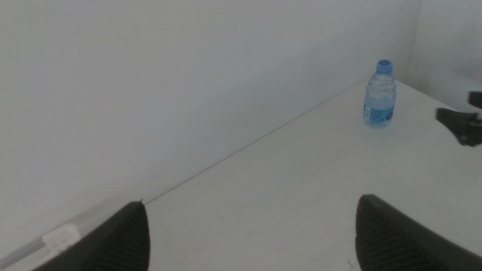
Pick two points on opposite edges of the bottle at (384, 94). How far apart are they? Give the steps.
True size ≈ 6.4 cm
Endpoints: (366, 91), (395, 96)
Apparent size = sqrt((395 - 366)^2 + (96 - 91)^2) = 29 px
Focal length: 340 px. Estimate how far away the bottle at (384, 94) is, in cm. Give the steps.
Distance from the camera = focal length * true size / apparent size = 340 * 6.4 / 29 = 75.0 cm
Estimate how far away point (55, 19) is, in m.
0.463
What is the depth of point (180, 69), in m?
0.616
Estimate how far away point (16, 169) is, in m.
0.555
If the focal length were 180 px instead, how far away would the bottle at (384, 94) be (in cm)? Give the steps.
Distance from the camera = focal length * true size / apparent size = 180 * 6.4 / 29 = 39.7 cm
